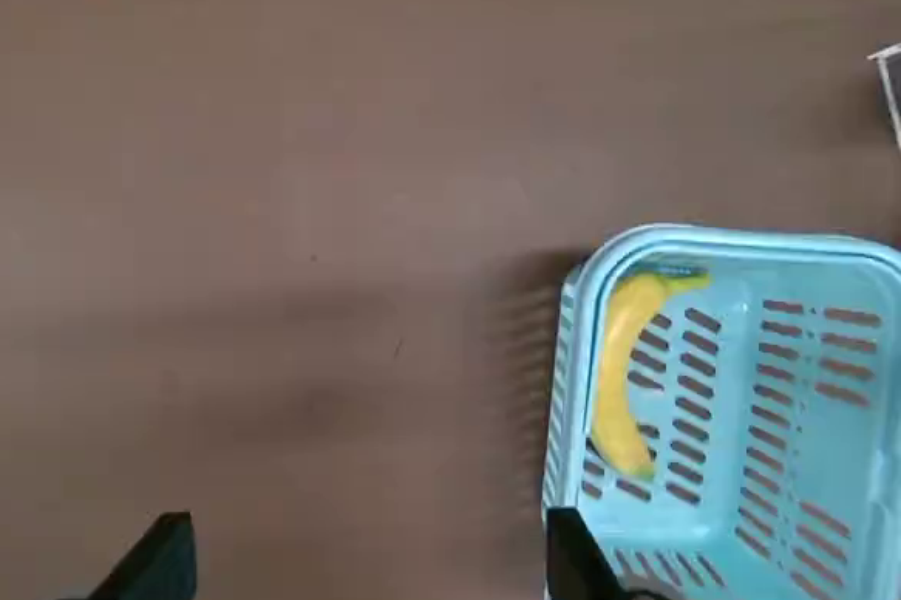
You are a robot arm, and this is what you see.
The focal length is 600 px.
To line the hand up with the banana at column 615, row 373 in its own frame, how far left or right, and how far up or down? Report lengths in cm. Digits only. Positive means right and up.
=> [16.7, -3.4]
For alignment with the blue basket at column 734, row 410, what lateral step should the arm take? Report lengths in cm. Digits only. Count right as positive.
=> 27.4
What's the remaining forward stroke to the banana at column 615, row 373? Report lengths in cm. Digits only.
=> 30.3
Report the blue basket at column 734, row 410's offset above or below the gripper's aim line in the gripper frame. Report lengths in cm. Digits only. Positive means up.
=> -7.0
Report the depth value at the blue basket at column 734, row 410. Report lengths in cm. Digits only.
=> 48.6
